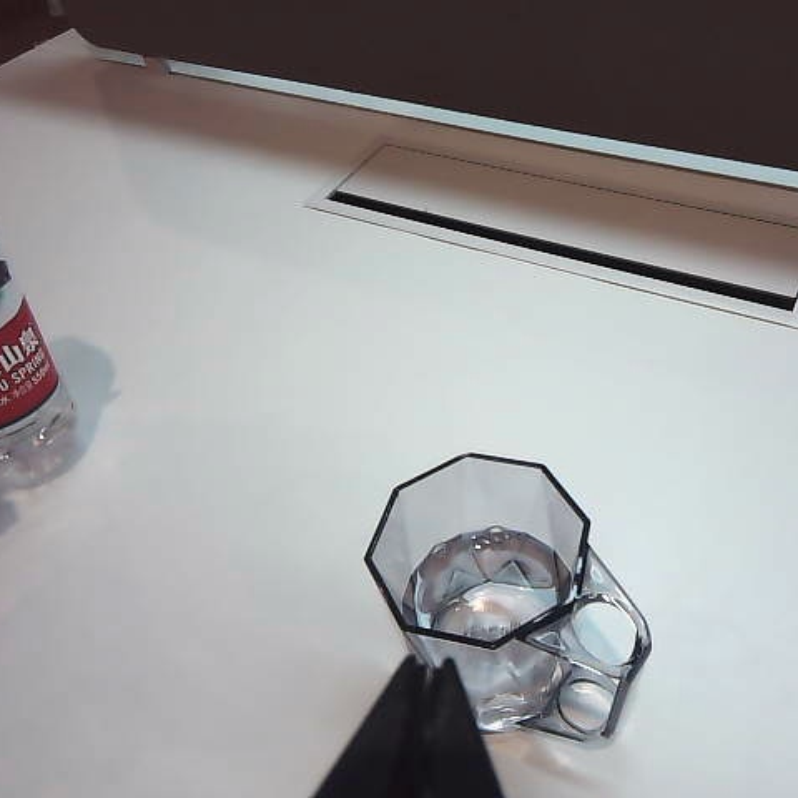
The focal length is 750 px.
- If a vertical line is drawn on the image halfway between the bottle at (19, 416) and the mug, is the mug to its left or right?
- Right
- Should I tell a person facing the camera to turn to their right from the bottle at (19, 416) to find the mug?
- No
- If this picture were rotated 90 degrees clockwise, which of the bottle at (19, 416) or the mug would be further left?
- The mug
